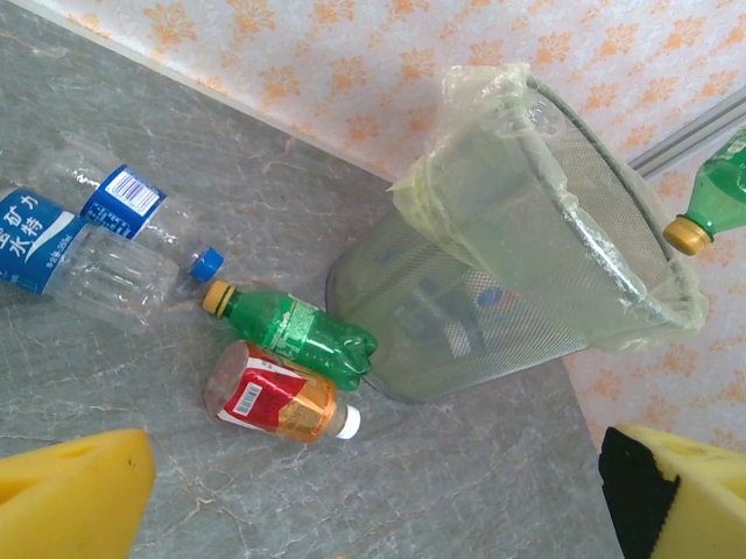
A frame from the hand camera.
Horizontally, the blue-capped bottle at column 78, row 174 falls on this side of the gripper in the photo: left
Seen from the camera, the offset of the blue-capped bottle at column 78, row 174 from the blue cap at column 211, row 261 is 3 inches left, 3 inches up and 2 inches back.
